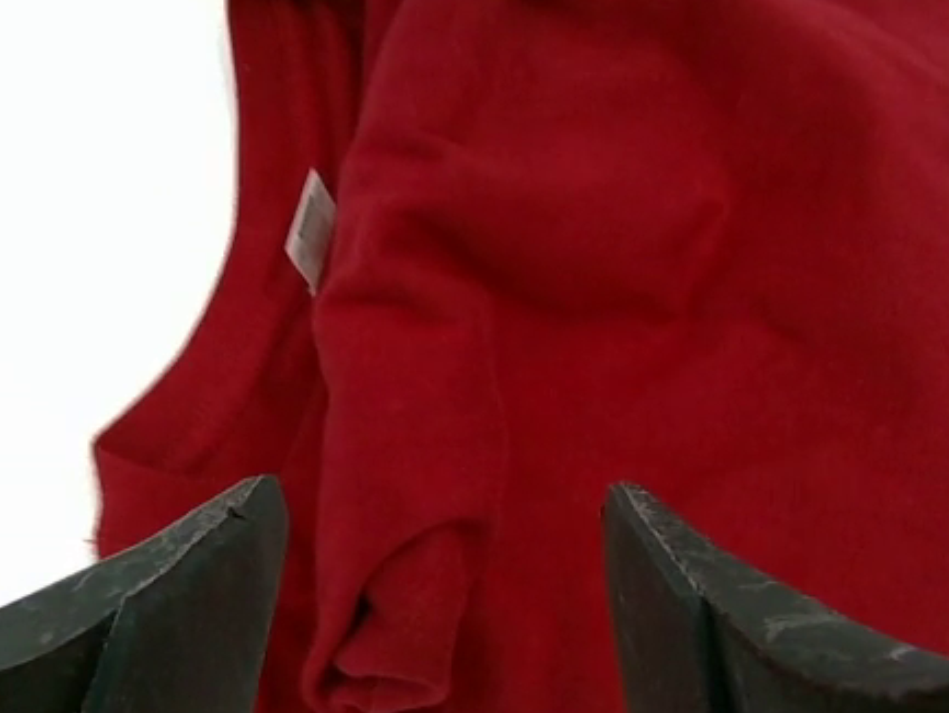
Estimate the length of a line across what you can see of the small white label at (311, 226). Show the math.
Physical size ≈ 2.7 cm
Endpoints: (300, 274), (323, 182)
Apparent size = √((323 − 300)² + (274 − 182)²) = 95 px
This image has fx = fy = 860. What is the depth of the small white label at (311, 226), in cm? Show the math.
Distance from the camera = focal length × physical size / apparent size = 860 × 2.7 / 95 = 24.4 cm
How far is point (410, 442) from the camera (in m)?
0.171
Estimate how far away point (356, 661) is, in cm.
16.6
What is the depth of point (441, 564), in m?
0.164
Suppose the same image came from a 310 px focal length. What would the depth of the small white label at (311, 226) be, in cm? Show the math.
Distance from the camera = focal length × physical size / apparent size = 310 × 2.7 / 95 = 8.8 cm
